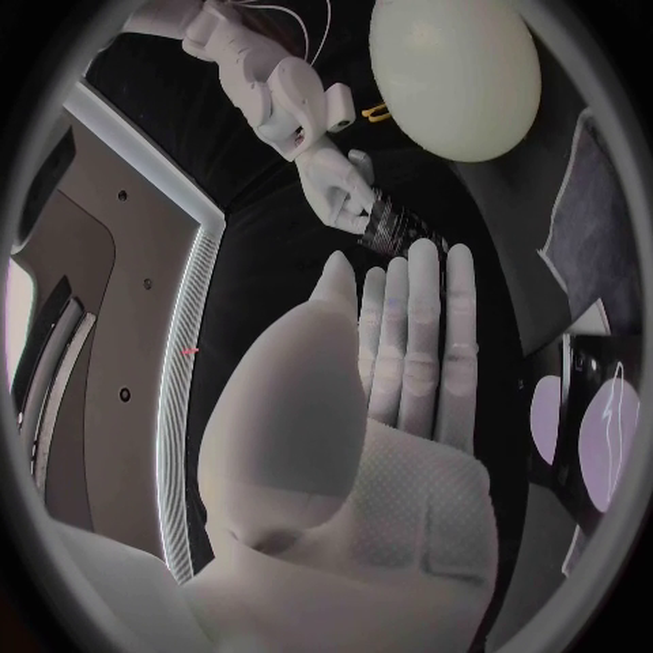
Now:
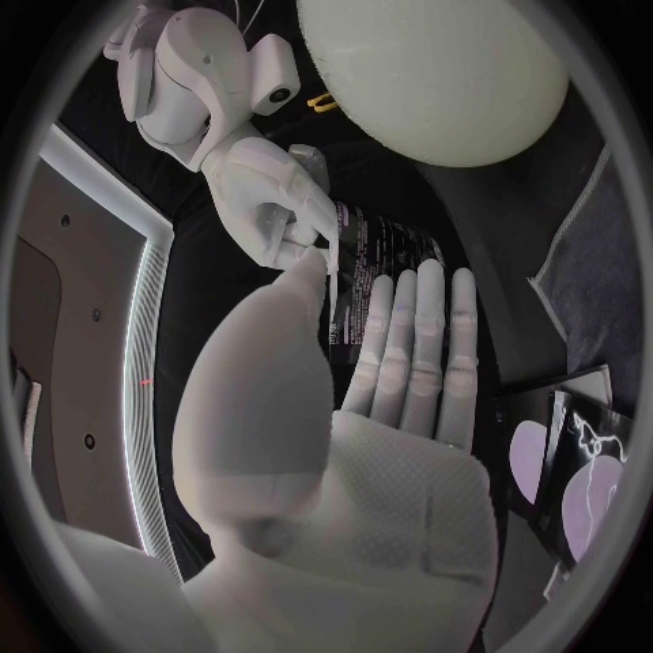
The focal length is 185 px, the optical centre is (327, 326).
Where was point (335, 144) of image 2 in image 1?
[381, 152]
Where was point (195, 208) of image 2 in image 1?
[247, 202]
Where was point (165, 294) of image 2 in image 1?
[214, 276]
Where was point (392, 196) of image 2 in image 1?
[433, 202]
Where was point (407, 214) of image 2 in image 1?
[447, 219]
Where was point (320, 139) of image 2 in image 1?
[367, 147]
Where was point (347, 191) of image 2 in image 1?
[392, 195]
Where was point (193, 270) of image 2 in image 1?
[244, 256]
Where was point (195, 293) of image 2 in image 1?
[244, 277]
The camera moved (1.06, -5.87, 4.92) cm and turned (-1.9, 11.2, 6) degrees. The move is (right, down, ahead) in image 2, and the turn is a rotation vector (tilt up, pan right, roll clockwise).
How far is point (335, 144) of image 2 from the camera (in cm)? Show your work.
In image 1: (381, 152)
Lens distortion: too large to triangulate
Depth by eye ≈ 71.1 cm
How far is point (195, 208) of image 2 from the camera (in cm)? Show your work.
In image 1: (247, 202)
Lens distortion: too large to triangulate
Depth by eye ≈ 102.9 cm
